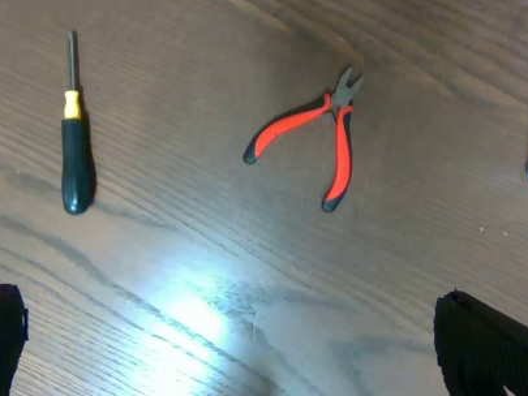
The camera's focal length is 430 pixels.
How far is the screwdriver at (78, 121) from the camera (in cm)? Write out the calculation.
Physical size: about 14.5 cm
Opposite edges: (78, 41), (78, 214)
Size in pixels = 214 - 41 = 173 px
Depth = focal length * physical size / size in pixels = 430 * 14.5 / 173 = 36.0 cm
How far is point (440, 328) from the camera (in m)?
0.094
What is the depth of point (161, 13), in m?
0.349
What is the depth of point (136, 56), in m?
0.350
